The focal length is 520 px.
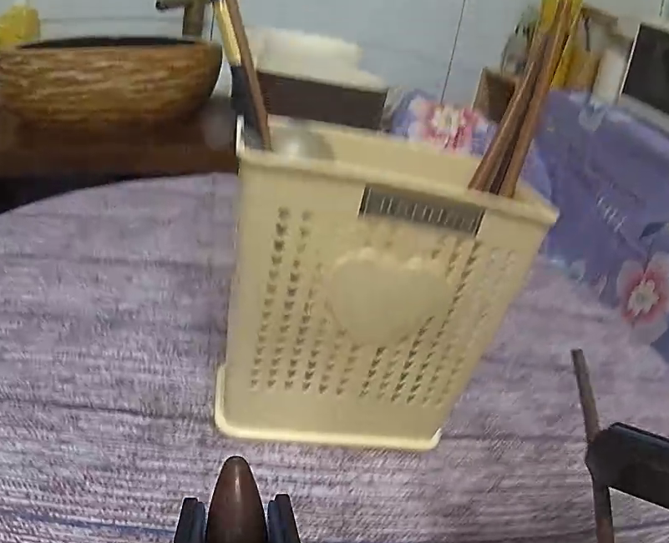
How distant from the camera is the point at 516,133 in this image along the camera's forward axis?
25.6cm

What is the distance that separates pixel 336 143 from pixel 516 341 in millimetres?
252

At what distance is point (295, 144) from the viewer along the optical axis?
251mm

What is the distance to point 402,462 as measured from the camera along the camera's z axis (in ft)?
0.891

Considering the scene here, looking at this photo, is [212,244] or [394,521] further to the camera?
[212,244]

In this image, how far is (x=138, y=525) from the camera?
19.7cm

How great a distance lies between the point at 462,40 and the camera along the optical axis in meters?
1.210

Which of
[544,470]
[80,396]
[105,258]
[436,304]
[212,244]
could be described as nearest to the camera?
[436,304]

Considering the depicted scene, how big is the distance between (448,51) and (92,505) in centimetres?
129.3

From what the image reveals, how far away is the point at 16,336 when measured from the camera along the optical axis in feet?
0.936

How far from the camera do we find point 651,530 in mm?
263

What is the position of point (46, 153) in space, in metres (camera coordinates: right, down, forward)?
(-0.388, -0.185, 0.626)

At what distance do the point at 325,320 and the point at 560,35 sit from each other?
203mm

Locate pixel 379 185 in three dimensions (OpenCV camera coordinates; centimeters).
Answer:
(1.8, -3.3, 19.6)

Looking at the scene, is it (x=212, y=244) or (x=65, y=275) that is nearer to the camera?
(x=65, y=275)

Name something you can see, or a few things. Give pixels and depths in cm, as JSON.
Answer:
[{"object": "woven bowl", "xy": [111, 81], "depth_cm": 64.4}, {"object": "round table", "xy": [2, 389], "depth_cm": 24.3}, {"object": "cream utensil basket", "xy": [370, 298], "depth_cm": 22.3}]

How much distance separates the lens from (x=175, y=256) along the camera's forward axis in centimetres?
41.0

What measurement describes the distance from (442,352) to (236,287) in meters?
0.105
